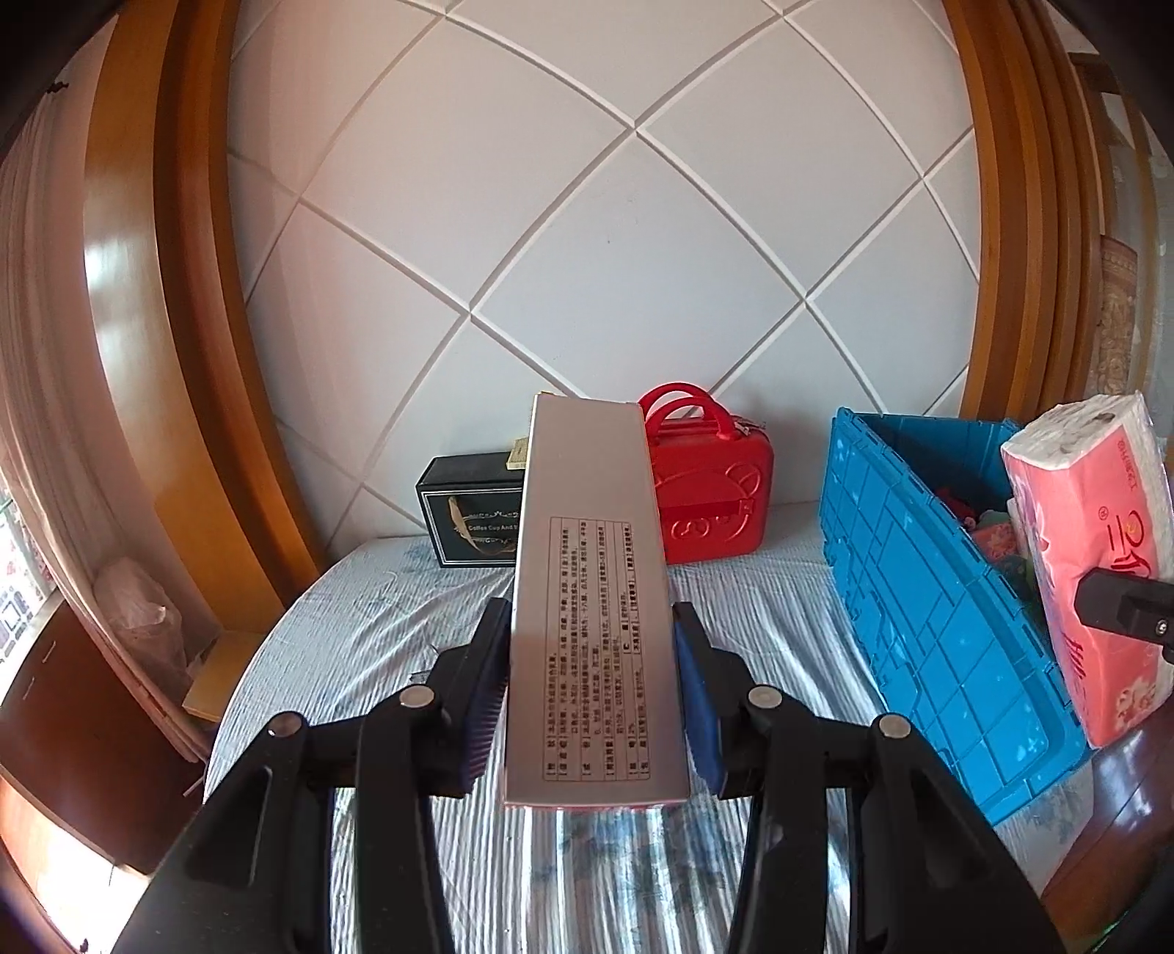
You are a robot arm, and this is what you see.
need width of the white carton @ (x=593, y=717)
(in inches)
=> 1.4
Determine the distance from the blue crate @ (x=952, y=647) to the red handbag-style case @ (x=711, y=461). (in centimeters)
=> 43.7
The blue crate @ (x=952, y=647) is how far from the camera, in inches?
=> 11.8
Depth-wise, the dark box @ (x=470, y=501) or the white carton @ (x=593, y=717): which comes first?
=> white carton
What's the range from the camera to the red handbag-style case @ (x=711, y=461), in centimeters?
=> 66.0
